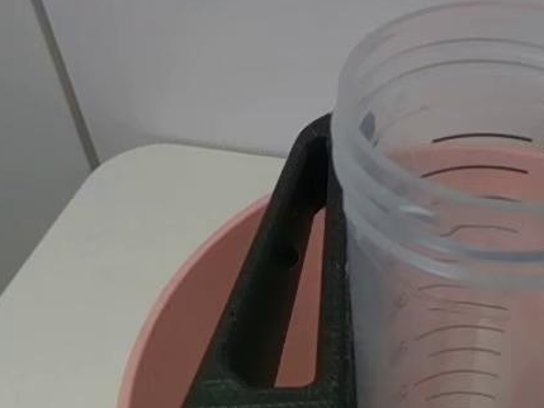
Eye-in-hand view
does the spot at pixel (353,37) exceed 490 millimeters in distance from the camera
no
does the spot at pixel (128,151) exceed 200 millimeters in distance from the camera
yes
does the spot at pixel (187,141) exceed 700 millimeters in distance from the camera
no
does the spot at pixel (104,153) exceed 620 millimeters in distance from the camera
no
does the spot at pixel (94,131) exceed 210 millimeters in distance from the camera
yes
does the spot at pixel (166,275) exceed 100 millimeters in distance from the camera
yes
